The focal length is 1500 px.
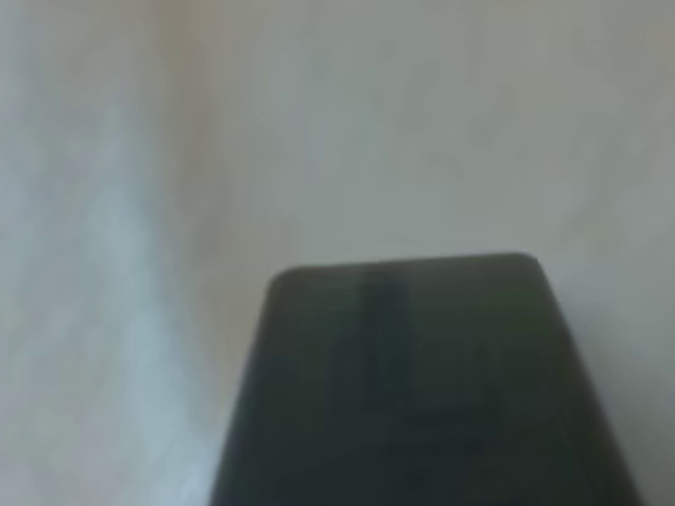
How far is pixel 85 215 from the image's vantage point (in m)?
0.222

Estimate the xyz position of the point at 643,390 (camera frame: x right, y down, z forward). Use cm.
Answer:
(5.0, 2.2, 24.1)

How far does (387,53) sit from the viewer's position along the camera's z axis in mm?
221

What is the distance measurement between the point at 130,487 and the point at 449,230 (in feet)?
0.210

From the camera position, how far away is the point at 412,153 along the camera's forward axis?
226 mm

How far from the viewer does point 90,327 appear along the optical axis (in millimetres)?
227

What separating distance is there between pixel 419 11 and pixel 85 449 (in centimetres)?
8.4

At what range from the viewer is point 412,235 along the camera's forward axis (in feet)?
0.752

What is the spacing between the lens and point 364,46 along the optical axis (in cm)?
22.0

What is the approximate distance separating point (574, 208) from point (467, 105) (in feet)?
0.078

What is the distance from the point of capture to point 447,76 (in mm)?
223

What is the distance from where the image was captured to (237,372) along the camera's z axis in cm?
23.1

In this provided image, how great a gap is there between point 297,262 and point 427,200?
2.2 cm

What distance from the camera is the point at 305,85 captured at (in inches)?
8.70

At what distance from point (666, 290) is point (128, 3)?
0.309 ft

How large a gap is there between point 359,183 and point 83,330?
0.047 metres

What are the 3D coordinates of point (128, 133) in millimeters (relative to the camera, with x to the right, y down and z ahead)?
(-30, -17, 220)

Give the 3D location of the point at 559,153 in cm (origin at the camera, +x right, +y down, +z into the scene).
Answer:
(3.4, -1.5, 22.9)
